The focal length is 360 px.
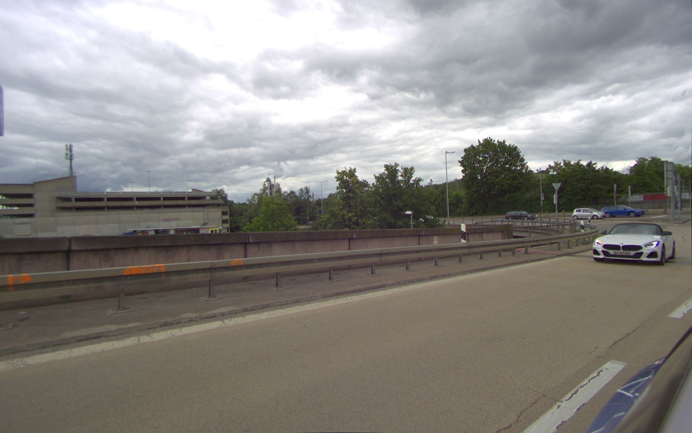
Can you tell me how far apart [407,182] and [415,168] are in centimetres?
267

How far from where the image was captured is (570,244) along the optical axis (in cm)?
1713

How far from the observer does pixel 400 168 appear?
4425 centimetres

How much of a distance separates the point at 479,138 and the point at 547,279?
75880mm

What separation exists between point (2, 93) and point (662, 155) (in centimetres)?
10332

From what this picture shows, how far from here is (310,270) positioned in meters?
8.67

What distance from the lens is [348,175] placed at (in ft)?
128

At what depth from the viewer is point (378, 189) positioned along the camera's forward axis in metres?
42.5

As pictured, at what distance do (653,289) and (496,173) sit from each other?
7411 centimetres

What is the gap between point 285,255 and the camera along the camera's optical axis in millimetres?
6664

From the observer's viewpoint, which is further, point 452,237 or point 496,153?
point 496,153

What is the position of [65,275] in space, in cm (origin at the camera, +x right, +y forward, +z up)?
(-348, 451, -76)

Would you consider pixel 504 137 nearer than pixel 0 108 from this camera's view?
No

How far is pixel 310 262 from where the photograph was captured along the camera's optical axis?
277 inches

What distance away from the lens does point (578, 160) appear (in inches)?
2683

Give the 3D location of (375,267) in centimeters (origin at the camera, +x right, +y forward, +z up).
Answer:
(85, 876, -130)

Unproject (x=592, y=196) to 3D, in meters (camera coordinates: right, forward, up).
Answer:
(44.80, 63.75, 2.76)

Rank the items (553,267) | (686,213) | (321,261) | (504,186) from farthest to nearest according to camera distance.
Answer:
1. (504,186)
2. (686,213)
3. (553,267)
4. (321,261)

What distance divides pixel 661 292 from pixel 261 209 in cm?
3081

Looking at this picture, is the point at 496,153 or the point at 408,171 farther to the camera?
the point at 496,153

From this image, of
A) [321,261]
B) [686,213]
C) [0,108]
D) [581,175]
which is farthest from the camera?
[581,175]

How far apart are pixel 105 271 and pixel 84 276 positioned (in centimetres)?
23

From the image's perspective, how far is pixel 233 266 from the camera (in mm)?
6039
